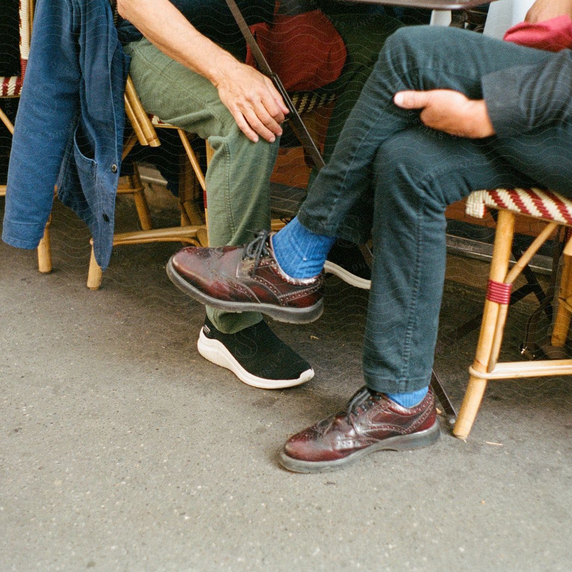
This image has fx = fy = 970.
The width across the blue ribbed sock at [300, 250] works out to 0.1 m.
The physical width of the green trousers at [231, 145] comes out to 0.4 m.
Along its longest axis, the burgundy leather brogue shoe at [361, 432] measures 0.3 m.
The span of the burgundy leather brogue shoe at [361, 432] from edge to edge is 0.1 m.
